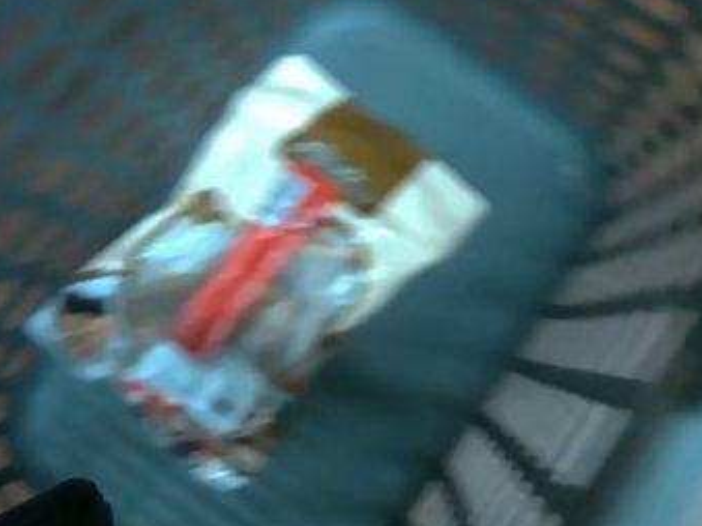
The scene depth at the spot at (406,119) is 42.5 centimetres.
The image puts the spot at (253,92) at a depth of 42.7 centimetres.
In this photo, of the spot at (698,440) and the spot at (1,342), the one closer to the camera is the spot at (698,440).
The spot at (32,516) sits 8.6 centimetres from the camera.
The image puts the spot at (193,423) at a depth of 38.5 centimetres.
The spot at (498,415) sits 33.2 centimetres from the camera.
